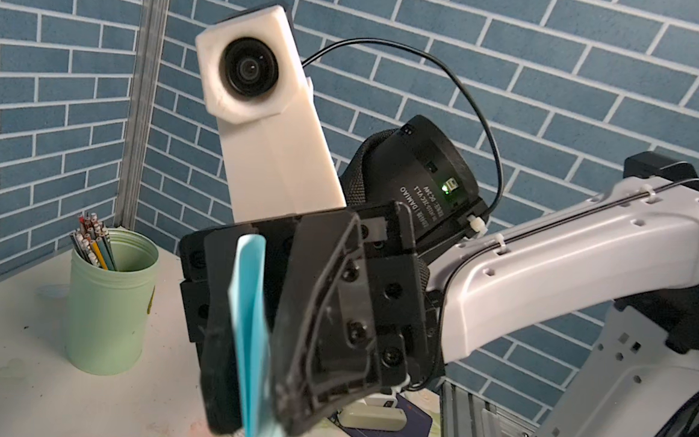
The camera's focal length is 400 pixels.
- the spot at (x=529, y=47) camera depth (cm): 62.5
- farther target (the spot at (x=48, y=152), the spot at (x=21, y=331)): spot at (x=48, y=152)
- line length the spot at (x=21, y=331) to the spot at (x=41, y=57) (cm): 36.9
- measured depth of the spot at (x=41, y=57) (cm): 49.8
- straight-line distance the spot at (x=529, y=47) to the spot at (x=48, y=152) (cm): 73.3
